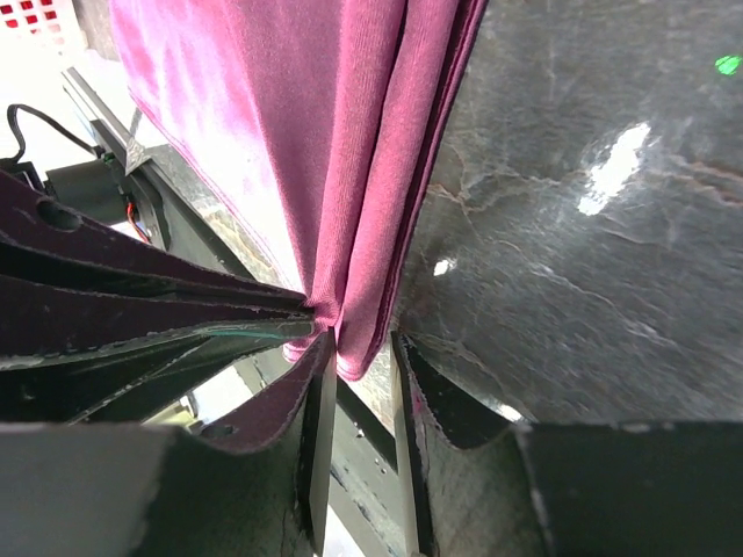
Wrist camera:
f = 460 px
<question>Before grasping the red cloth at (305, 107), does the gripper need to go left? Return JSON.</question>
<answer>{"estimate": true}</answer>
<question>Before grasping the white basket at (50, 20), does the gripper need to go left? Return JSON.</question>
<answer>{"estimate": true}</answer>
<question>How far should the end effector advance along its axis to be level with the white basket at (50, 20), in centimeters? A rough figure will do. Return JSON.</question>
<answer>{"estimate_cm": 30}</answer>
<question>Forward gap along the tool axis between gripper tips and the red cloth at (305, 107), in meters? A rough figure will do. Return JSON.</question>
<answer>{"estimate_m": 0.06}</answer>
